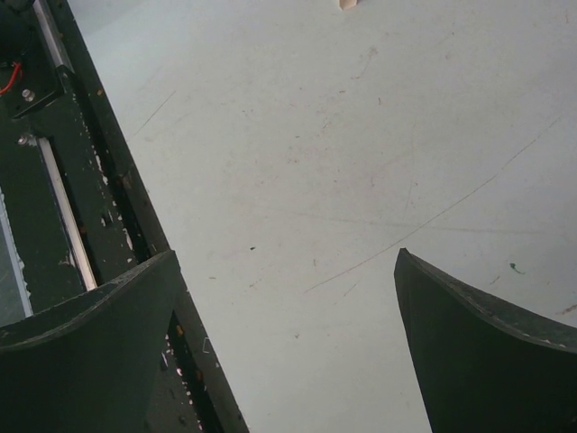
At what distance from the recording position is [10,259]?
1.323 feet

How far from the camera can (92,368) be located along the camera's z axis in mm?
84

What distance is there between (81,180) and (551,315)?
0.452 metres

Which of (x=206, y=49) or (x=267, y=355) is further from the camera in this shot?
(x=206, y=49)

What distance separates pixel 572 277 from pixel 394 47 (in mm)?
255

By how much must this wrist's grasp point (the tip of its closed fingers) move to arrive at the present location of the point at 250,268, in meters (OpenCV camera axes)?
(-0.033, 0.030, 0.201)

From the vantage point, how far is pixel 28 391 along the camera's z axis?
0.209ft

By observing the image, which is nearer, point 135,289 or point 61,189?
point 135,289

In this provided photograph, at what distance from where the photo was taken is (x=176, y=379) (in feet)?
1.101

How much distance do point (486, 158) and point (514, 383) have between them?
30.2 centimetres

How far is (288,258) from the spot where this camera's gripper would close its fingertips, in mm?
198

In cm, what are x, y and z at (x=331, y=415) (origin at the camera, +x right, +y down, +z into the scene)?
(3.4, 15.7, 30.5)

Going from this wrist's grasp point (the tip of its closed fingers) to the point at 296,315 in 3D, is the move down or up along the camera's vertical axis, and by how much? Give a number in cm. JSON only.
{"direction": "down", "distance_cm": 6.7}

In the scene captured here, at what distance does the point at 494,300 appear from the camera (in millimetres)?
96

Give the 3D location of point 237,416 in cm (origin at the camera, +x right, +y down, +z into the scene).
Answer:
(-4.2, 16.6, 32.2)

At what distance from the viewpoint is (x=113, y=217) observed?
0.393 meters

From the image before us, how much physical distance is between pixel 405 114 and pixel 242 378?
275mm

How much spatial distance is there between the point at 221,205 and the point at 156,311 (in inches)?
9.97

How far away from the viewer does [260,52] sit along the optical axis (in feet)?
1.348

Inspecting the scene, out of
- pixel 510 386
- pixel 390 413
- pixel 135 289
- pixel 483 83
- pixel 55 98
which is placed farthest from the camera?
pixel 55 98

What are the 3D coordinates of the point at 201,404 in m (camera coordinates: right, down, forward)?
(-0.074, 0.161, 0.331)

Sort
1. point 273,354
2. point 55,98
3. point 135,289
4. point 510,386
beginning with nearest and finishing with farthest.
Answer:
point 510,386
point 135,289
point 273,354
point 55,98

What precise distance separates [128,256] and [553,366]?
1.225 ft

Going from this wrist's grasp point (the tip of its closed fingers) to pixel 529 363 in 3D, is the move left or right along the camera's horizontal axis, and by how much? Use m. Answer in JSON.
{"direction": "right", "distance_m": 0.043}

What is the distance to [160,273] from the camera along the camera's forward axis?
5.08 inches

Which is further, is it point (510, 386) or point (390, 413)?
point (390, 413)

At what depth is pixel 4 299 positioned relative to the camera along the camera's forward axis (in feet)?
1.285
